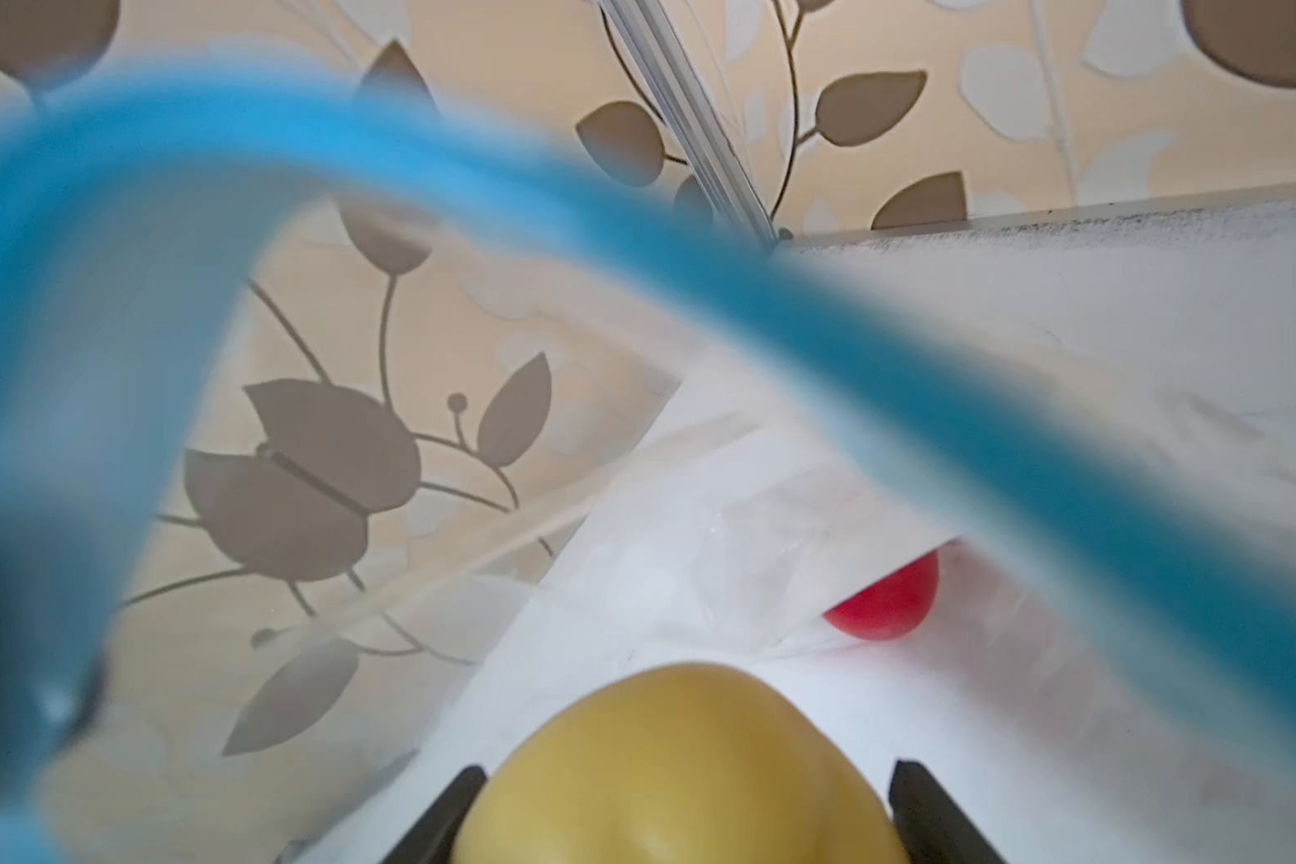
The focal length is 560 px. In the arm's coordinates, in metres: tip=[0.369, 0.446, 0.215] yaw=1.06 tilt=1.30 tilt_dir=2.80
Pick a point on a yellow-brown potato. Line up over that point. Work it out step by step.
Yellow-brown potato: pixel (677, 824)
Where the gripper would land: (685, 799)
Gap right in the picture ≈ 0.017 m
Gap up in the picture ≈ -0.012 m
Picture right, in the arm's axes = (cos(yaw), sin(yaw)) = (cos(1.06), sin(1.06)) = (0.489, 0.872)
Picture up, in the arm's axes = (-sin(yaw), cos(yaw)) = (-0.872, 0.489)
Move = gap right · picture right + gap up · picture up = 0.017 · (0.489, 0.872) + (-0.012) · (-0.872, 0.489) = (0.019, 0.009) m
Goal = tip + move = (0.369, 0.446) + (0.019, 0.009) = (0.388, 0.455) m
Length of the move = √(0.019² + 0.009²) = 0.021 m
Lined up already (within 0.02 m)? 0.021 ≥ 0.02, so no
